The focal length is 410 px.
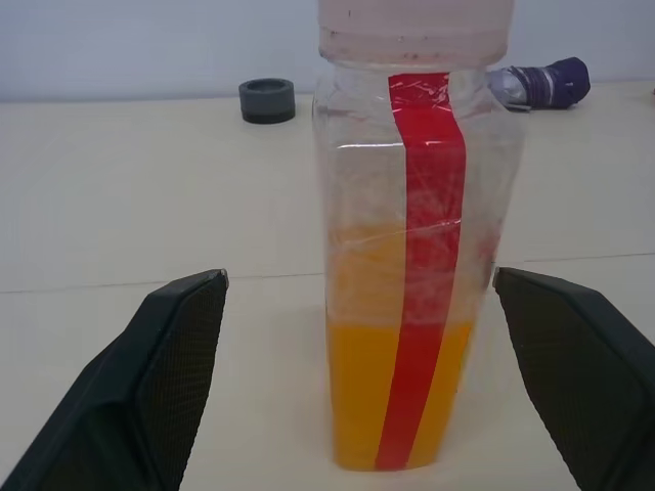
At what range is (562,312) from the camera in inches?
3.01

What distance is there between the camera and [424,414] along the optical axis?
132 millimetres

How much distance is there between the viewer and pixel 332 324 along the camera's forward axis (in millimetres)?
114

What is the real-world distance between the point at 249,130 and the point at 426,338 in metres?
0.383

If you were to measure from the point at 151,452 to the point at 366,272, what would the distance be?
59 millimetres

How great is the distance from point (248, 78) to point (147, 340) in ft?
1.710

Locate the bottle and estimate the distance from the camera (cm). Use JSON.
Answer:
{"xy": [408, 256], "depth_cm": 10.1}

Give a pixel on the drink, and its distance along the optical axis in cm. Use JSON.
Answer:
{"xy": [394, 394], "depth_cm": 12.5}

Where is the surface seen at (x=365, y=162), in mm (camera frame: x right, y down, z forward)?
(9, -21, 101)

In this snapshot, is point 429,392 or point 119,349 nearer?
point 119,349

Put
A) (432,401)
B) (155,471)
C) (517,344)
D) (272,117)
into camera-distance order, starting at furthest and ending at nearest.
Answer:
(272,117), (432,401), (517,344), (155,471)

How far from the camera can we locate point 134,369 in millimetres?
60

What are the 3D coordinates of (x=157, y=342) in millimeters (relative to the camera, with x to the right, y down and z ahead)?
(-28, 16, 65)

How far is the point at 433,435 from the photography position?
0.140 metres

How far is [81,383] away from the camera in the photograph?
61mm

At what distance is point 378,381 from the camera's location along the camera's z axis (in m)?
0.121

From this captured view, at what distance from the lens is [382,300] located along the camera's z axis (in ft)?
0.342

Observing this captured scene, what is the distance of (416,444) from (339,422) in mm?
29
